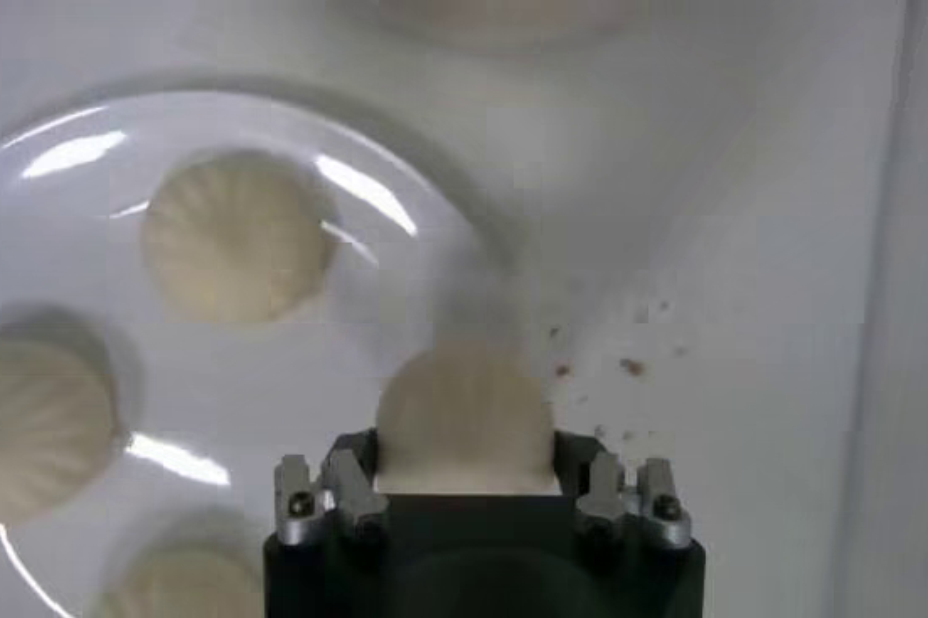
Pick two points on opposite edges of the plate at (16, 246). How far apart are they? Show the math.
Actual size: about 22.0 cm
Edge pixels: (102, 103), (239, 548)
Size in the image = sqrt((239 - 102)^2 + (548 - 103)^2) = 466 px
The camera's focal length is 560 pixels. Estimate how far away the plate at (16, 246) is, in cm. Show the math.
Depth = focal length * actual size / size in the image = 560 * 22.0 / 466 = 26.4 cm
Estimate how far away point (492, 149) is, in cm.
31.3
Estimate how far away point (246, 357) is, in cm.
28.1
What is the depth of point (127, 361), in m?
0.271
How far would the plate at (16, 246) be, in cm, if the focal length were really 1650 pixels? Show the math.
Depth = focal length * actual size / size in the image = 1650 * 22.0 / 466 = 77.9 cm
